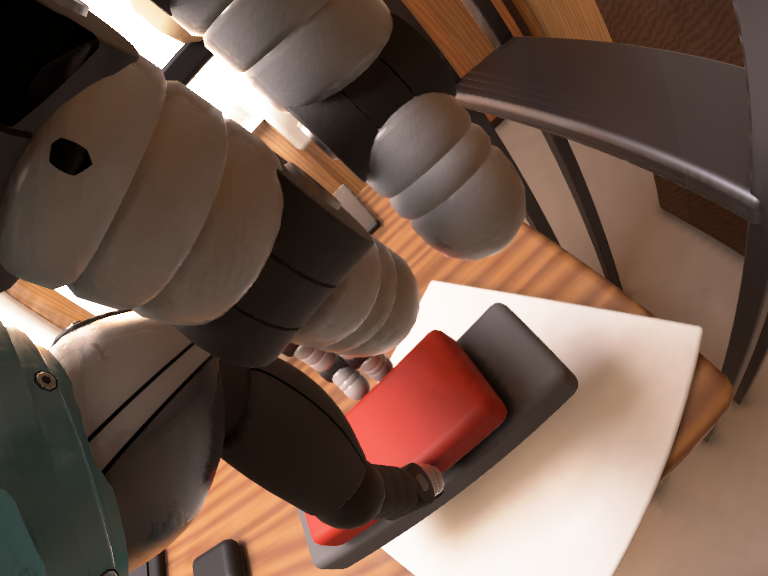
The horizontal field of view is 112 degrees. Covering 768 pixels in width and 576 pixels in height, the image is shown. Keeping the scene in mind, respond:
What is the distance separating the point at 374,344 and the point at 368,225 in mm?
489

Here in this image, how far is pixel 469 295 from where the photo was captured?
350mm

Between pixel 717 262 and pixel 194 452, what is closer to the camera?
pixel 194 452

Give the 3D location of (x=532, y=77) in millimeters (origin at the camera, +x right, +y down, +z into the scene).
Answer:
(178, -252, 399)

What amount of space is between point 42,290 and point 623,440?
2.18 m

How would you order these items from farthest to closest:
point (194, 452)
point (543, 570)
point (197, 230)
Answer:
point (543, 570), point (194, 452), point (197, 230)

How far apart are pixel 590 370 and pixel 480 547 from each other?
14.4 cm

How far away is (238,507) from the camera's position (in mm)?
402

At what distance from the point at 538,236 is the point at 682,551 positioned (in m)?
0.82

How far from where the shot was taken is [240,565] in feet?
1.09

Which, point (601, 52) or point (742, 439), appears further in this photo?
point (742, 439)

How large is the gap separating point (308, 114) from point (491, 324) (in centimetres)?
16.9

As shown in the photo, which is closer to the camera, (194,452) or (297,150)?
(194,452)

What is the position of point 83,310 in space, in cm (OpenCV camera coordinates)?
(-149.1, 11.2, 154.2)

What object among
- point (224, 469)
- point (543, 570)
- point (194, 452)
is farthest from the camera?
point (224, 469)

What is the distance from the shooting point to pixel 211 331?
2.7 centimetres

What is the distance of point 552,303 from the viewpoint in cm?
29.0

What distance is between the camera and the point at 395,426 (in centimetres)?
17.0

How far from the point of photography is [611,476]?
0.636 feet

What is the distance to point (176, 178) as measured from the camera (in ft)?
0.06

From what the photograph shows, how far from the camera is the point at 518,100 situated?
0.39 m

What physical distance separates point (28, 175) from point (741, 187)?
12.33 inches

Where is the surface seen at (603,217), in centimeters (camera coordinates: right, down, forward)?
(72.4, -23.3, 113.8)
